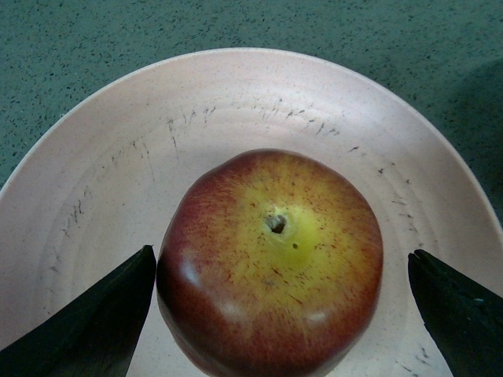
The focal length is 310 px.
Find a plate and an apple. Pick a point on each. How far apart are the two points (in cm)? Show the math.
Plate: pixel (97, 190), depth ≈ 16.6 cm
Apple: pixel (269, 265), depth ≈ 8.1 cm
Gap across the image ≈ 8.9 cm
Depth gap = 16.6 - 8.1 = 8.5 cm
Straight-line distance = √(gap across the image² + depth gap²) = √(8.9² + 8.5²) = 12.3 cm
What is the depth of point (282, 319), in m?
0.077
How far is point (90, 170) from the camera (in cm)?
16.7
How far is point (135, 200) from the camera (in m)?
0.166
